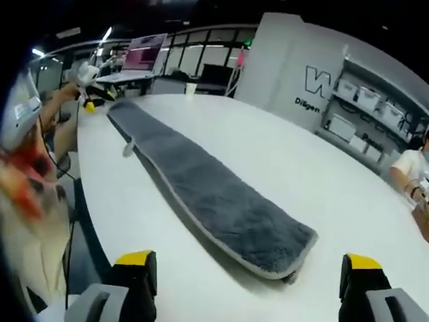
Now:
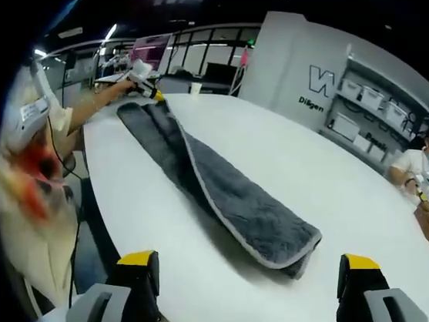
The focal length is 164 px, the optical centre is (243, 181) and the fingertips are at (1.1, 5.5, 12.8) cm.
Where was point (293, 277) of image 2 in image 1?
[286, 282]
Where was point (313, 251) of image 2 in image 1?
[308, 253]
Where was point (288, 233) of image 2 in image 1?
[283, 234]
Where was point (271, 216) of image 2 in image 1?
[265, 219]
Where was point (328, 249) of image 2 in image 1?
[328, 251]
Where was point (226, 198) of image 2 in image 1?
[218, 200]
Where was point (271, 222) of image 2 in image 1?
[265, 225]
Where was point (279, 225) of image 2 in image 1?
[273, 227]
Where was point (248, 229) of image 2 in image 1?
[241, 232]
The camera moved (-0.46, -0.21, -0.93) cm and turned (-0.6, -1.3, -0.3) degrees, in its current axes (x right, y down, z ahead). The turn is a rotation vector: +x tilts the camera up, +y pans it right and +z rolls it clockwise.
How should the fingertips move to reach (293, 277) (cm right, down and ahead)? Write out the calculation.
Same point in image 1: (286, 282)
Lens distortion: too large to triangulate
Depth ≈ 15.9 cm
Right of the camera ≈ 5.7 cm
Down from the camera ≈ 11.2 cm
From the fingertips = (right, down, depth) - fingertips = (5.7, 11.2, 15.9) - (1.1, 5.5, 12.8) = (4.6, 5.7, 3.1) cm
Between the fingers? no
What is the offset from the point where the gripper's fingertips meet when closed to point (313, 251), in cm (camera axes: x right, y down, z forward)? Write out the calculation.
Same point in image 1: (308, 253)
Lens distortion: too large to triangulate
Depth ≈ 20.9 cm
Right of the camera ≈ 10.2 cm
Down from the camera ≈ 10.3 cm
From the fingertips = (right, down, depth) - fingertips = (10.2, 10.3, 20.9) - (1.1, 5.5, 12.8) = (9.1, 4.8, 8.1) cm
Between the fingers? no
